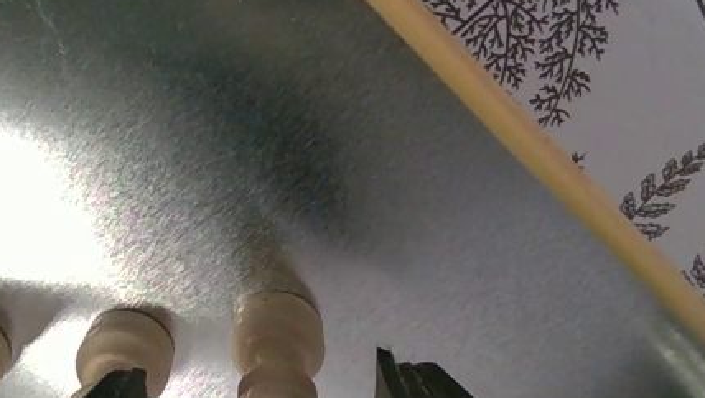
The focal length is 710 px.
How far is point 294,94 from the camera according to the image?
0.11m

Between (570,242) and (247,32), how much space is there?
0.212ft

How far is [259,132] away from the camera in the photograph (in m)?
0.11

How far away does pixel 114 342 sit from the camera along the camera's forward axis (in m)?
0.11

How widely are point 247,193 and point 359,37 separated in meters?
0.03

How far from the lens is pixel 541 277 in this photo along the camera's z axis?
127 millimetres

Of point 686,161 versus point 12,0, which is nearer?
point 12,0

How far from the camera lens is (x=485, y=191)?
12.0 cm

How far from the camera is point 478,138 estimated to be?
117 millimetres

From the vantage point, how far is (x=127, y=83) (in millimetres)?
107

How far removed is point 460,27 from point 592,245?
0.144 ft

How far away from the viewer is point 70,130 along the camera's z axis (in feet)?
0.35

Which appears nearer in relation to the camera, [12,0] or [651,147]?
[12,0]

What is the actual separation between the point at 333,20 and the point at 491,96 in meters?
0.03

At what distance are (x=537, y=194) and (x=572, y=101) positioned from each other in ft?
0.05

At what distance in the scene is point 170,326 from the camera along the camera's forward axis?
0.12 metres

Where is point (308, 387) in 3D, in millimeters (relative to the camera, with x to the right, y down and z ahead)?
(-7, 28, 109)

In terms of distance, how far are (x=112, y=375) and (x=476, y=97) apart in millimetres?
68

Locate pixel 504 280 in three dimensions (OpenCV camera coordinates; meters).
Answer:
(0.026, 0.014, 0.126)

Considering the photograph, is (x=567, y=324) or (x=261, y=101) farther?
(x=567, y=324)

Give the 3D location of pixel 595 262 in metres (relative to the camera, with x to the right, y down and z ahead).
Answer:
(0.041, 0.011, 0.127)
